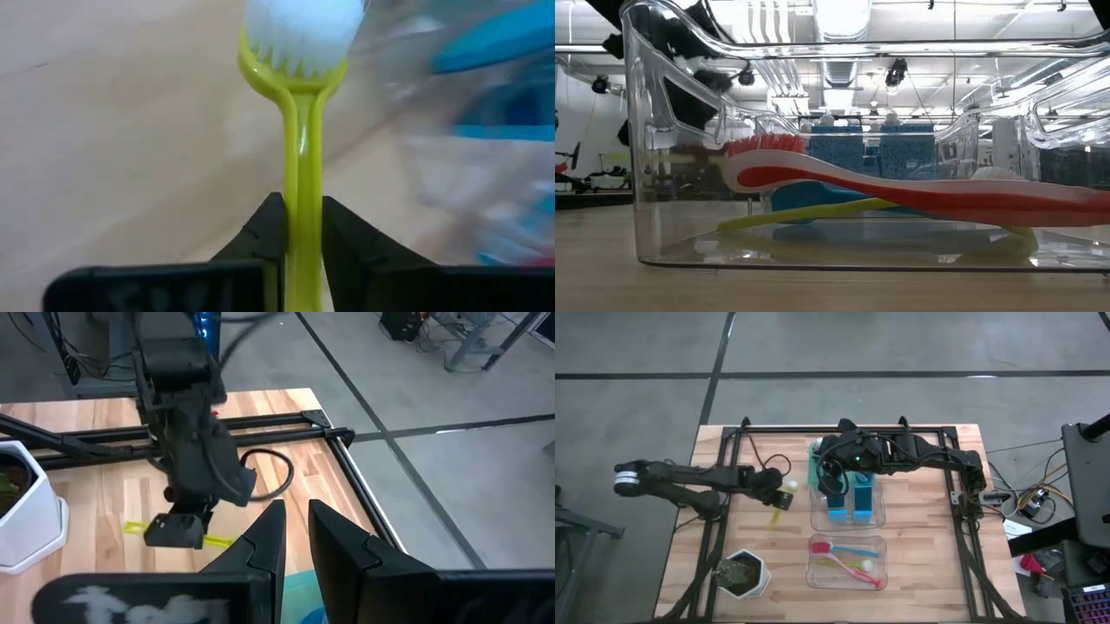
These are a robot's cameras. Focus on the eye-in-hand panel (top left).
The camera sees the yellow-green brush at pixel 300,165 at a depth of 92 mm.
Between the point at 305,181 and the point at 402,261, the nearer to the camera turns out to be the point at 402,261.
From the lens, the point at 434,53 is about 204 mm away.
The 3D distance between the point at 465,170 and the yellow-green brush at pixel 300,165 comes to 205 mm.
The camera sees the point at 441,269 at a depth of 38 mm.
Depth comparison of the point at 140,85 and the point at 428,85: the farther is the point at 428,85.
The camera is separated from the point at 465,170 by 233 mm.
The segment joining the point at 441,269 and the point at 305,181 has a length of 56 mm.
